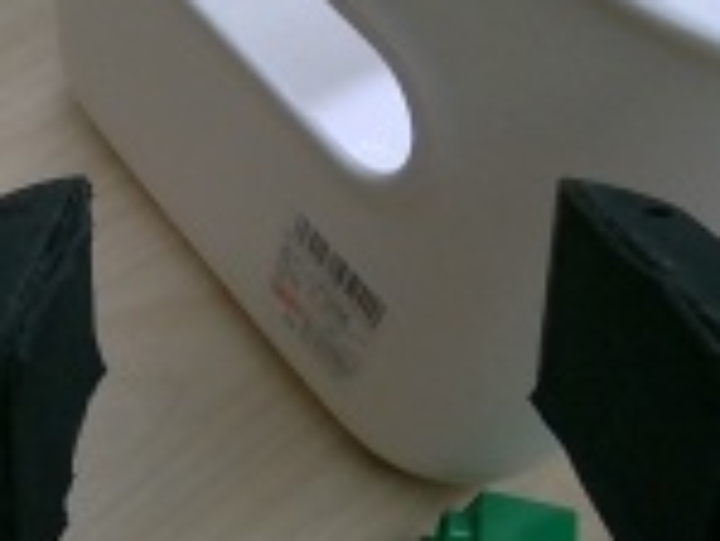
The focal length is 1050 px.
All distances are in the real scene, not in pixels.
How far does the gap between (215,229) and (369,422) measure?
54 millimetres

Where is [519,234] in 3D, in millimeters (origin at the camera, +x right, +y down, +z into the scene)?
(23, -5, 157)

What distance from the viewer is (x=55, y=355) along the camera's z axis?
0.083 meters

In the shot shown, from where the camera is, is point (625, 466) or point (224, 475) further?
point (224, 475)

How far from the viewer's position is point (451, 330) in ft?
0.597

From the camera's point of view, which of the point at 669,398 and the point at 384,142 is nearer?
the point at 669,398

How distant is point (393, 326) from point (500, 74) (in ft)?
0.215

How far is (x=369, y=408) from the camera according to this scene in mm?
216

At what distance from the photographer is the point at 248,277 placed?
0.229 m

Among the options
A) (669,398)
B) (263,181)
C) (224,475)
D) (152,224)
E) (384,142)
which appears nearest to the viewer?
(669,398)

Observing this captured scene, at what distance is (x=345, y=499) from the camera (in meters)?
0.236

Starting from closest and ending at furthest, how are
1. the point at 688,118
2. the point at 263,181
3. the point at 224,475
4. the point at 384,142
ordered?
the point at 688,118, the point at 263,181, the point at 224,475, the point at 384,142

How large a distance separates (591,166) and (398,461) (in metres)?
0.105

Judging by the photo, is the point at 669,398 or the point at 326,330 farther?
the point at 326,330

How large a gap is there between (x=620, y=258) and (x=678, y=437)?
0.016 metres

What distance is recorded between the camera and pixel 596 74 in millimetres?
127

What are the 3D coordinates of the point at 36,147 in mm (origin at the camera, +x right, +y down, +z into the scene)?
(-85, -32, 267)

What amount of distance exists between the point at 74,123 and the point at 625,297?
213 millimetres

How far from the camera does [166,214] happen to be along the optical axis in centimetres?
25.0

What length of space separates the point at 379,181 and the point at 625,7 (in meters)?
0.061

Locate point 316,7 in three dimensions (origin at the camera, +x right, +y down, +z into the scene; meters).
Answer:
(-0.013, -0.078, 0.309)

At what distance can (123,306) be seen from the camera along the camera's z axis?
249 millimetres

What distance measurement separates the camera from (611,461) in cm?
9.3
